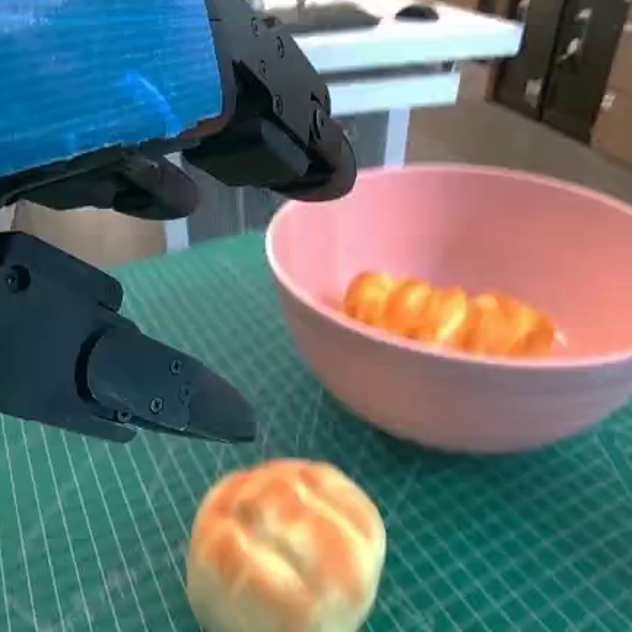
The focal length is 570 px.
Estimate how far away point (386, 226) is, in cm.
34.8
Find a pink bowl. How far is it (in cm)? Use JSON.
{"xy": [553, 244], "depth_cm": 32.3}
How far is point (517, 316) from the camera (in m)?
0.289
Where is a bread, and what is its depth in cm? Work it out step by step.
Location: (288, 545)
Edges: (190, 545), (386, 545)
Span in the image = 386 - 190 = 196 px
Real span ~ 7.4 cm
Depth = focal length * real span / span in the image = 570 * 7.4 / 196 = 21.5 cm
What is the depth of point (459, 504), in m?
0.267
